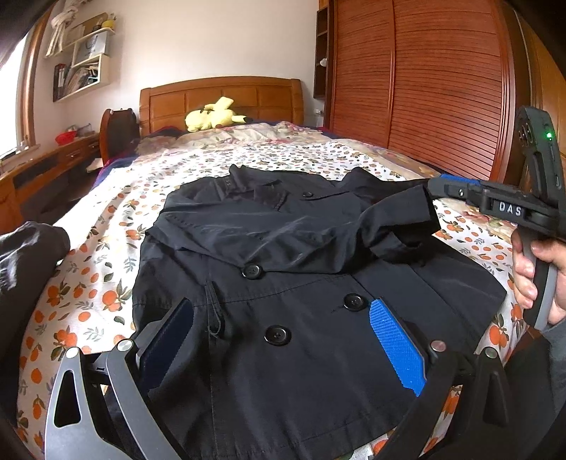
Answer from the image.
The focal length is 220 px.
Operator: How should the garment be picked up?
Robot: Gently, by the collar or shoulders
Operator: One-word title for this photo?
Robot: Bedroom
Operator: What's farther from the viewpoint: the floral bedspread located at <106, 269> or the wooden headboard located at <218, 93>?
Robot: the wooden headboard
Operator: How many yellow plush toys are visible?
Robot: One
Operator: Is the yellow plush toy located at <212, 119> out past 260 centimetres from the camera?
Robot: nope
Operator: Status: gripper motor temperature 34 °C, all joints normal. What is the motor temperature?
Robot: 34 °C
